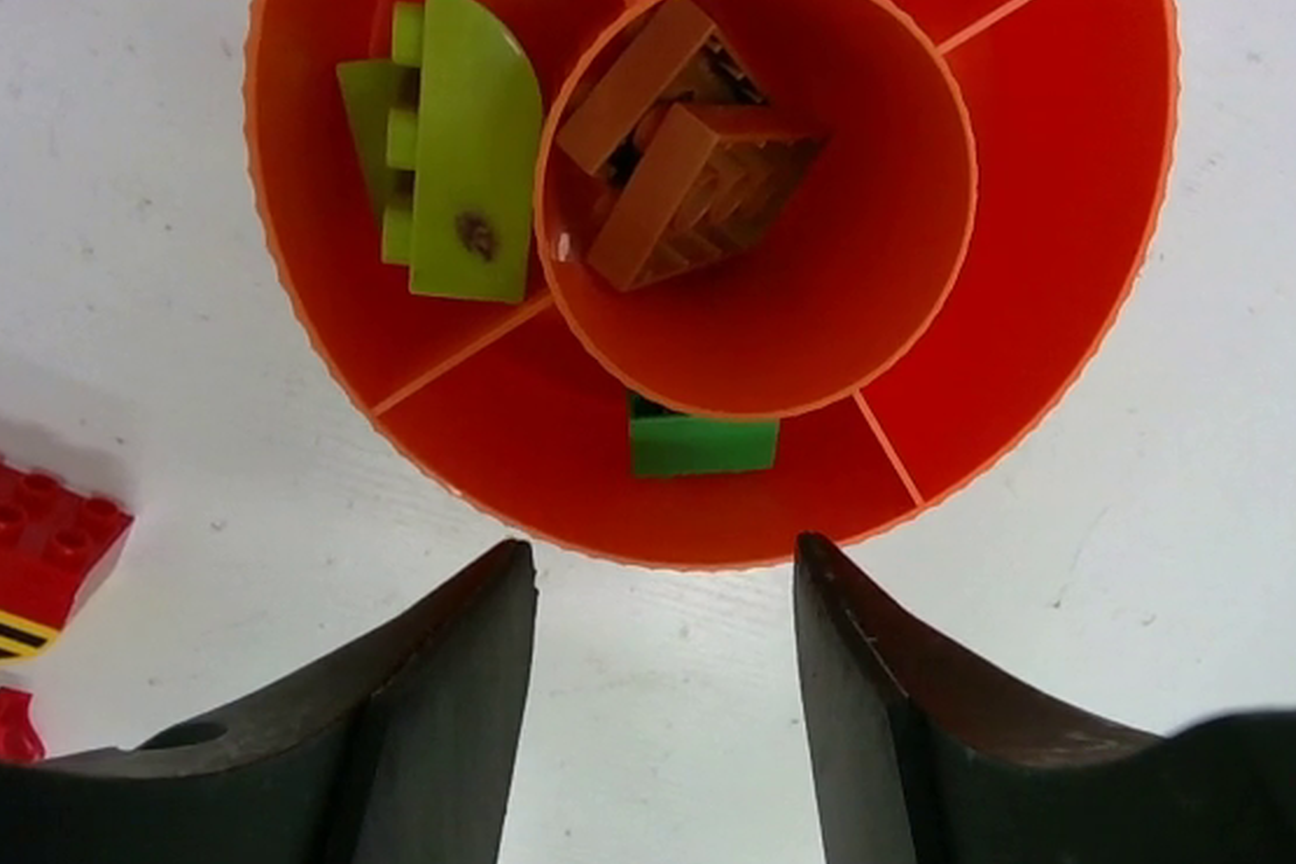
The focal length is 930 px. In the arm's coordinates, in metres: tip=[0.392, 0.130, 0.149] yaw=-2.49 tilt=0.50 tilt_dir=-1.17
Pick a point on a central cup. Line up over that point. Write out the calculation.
Central cup: pixel (879, 223)
Where the gripper would land: (641, 445)
Error right in the picture ≈ 0.041 m
Error up in the picture ≈ 0.048 m
Picture right, in the arm's axes = (cos(yaw), sin(yaw)) = (cos(-2.49), sin(-2.49)) = (-0.795, -0.606)
Picture up, in the arm's axes = (-sin(yaw), cos(yaw)) = (0.606, -0.795)
Move = error right × picture right + error up × picture up = 0.041 × (-0.795, -0.606) + 0.048 × (0.606, -0.795) = (-0.004, -0.063) m
New position = tip + move = (0.392, 0.130) + (-0.004, -0.063) = (0.388, 0.067) m
Distance to move = √((-0.004)² + (-0.063)²) = 0.063 m
Already lined up (within 0.02 m)? 0.063 ≥ 0.02, so no
